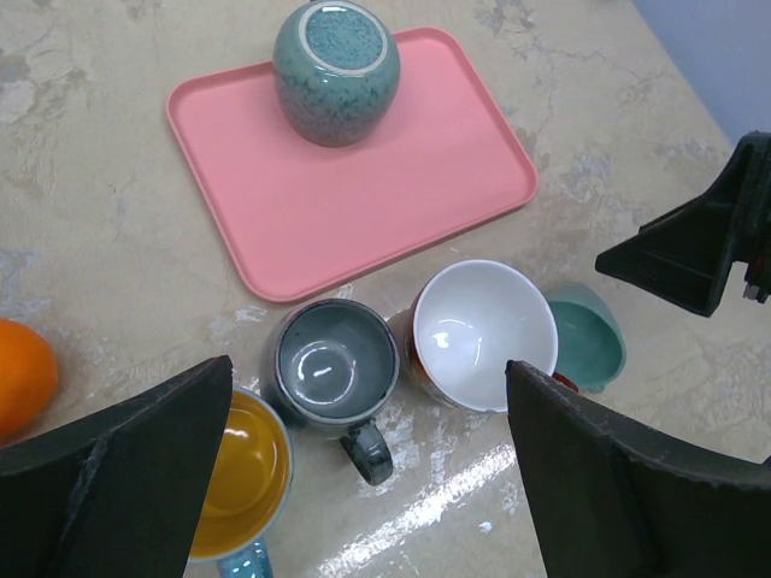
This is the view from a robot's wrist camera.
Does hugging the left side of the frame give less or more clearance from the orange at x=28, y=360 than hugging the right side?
Less.
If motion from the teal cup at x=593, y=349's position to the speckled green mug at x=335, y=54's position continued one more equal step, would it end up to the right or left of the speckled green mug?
Left.
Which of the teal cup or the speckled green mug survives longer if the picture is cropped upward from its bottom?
The speckled green mug.
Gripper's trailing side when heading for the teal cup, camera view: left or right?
Left.
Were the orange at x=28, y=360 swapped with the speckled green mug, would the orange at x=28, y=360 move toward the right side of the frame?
Yes.
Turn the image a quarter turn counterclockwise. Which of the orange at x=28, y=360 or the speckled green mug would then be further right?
The orange.
